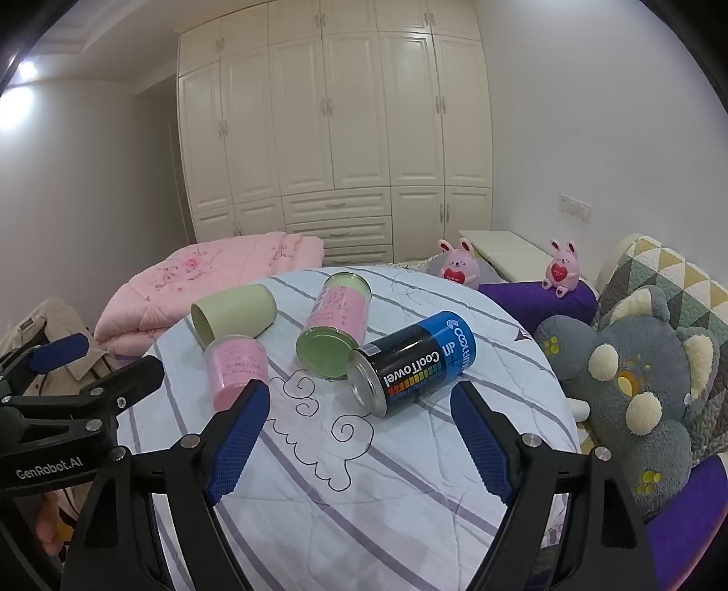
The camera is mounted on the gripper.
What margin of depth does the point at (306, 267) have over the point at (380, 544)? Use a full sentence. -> Behind the point at (380, 544), at a greater camera distance, sits the point at (306, 267), by 3.7 ft.
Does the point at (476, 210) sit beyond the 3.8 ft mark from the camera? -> Yes
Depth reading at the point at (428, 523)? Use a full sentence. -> Measured from the camera, the point at (428, 523) is 0.5 ft away.
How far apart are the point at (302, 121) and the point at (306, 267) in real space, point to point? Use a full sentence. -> As the crow flies, the point at (302, 121) to the point at (306, 267) is 3.8 ft.
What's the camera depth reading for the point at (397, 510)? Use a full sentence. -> The point at (397, 510) has a depth from the camera of 0.5 ft.
